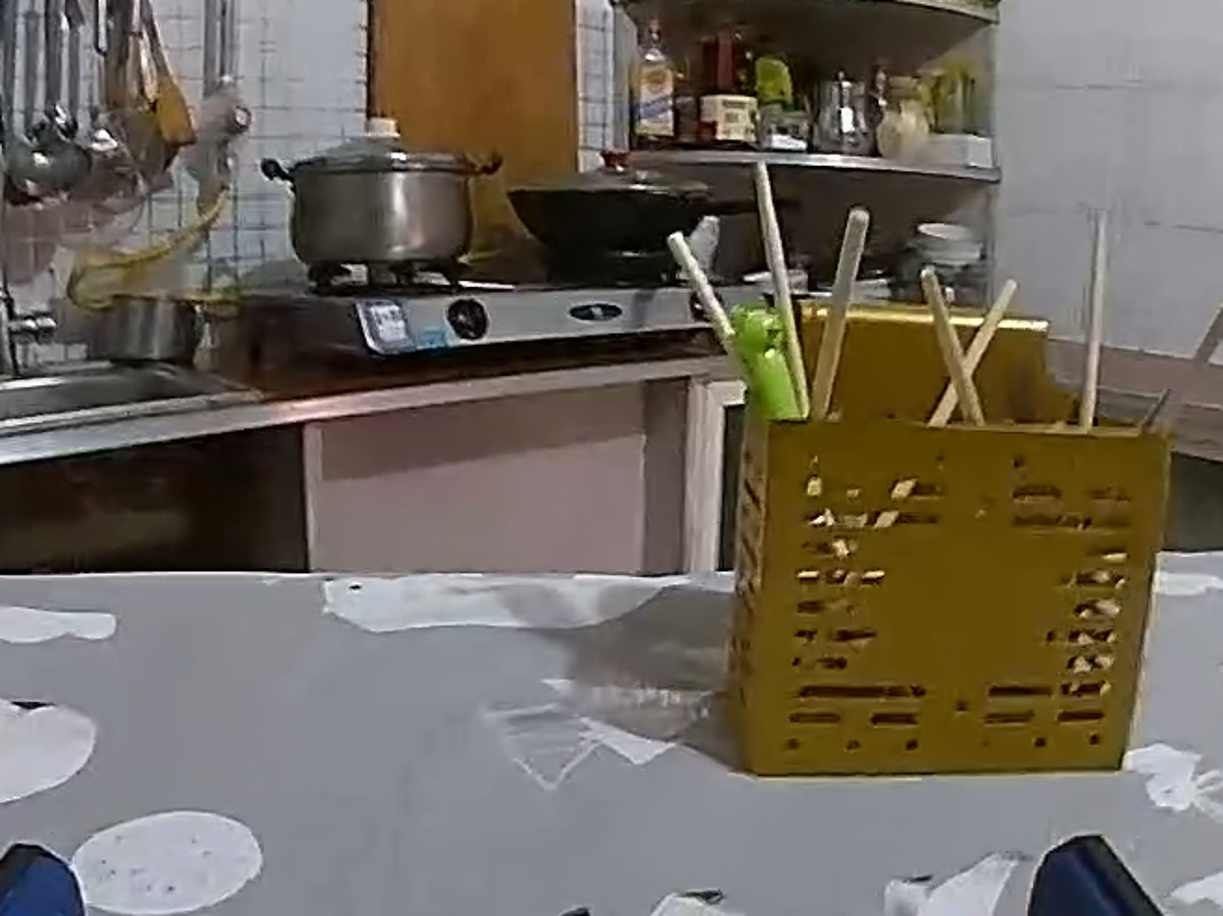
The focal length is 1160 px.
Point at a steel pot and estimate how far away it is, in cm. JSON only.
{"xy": [378, 200], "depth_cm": 143.0}
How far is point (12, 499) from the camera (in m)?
1.10
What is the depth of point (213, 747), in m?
0.41
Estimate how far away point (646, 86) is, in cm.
210.0
